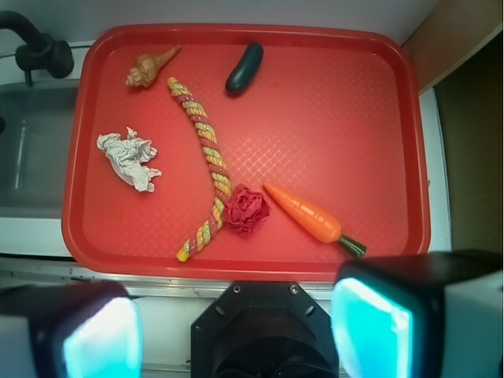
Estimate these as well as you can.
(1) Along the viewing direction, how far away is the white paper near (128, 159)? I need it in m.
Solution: 0.256 m
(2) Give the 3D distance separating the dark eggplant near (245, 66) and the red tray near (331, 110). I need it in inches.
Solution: 4.3 in
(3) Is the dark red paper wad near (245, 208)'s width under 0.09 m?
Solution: Yes
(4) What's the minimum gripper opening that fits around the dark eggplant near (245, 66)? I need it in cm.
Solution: 2.3 cm
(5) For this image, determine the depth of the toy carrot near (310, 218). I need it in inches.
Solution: 10.3 in
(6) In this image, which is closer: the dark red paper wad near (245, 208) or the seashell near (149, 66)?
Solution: The dark red paper wad
